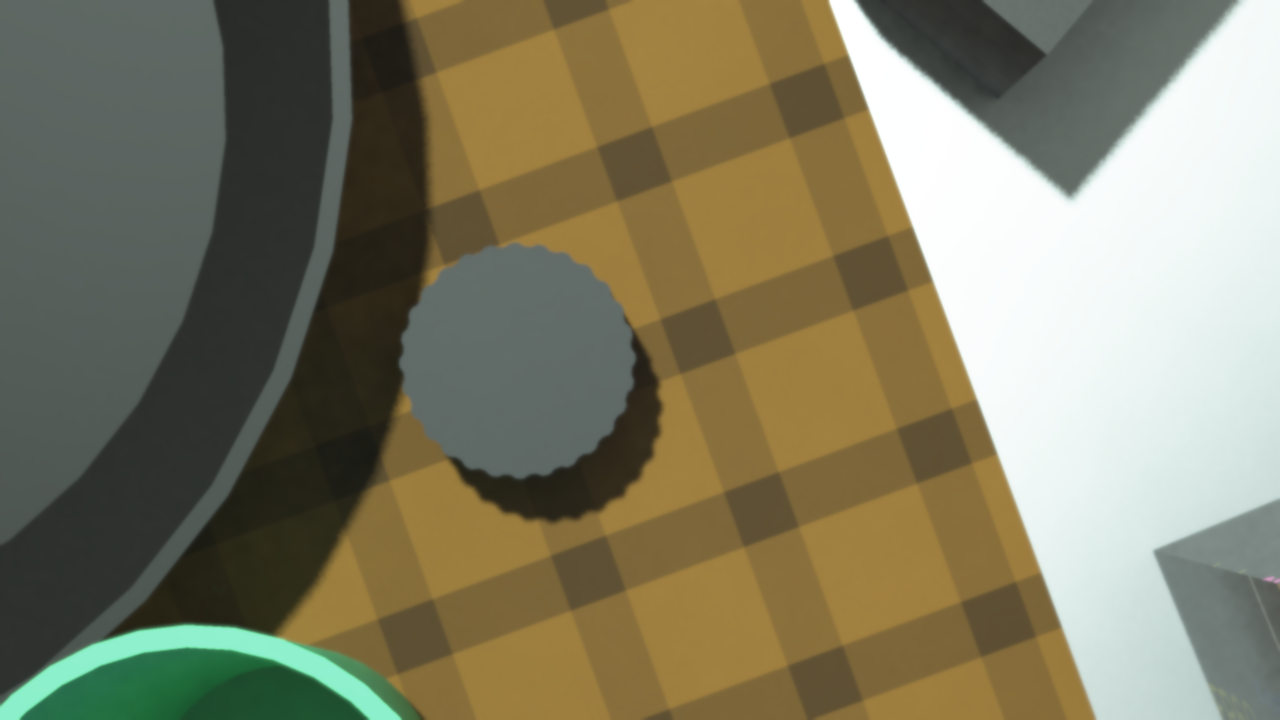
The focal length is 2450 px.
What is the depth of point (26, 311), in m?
0.426
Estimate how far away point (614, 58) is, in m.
0.430
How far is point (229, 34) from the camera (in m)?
0.423
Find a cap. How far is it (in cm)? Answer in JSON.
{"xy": [517, 360], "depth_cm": 40.7}
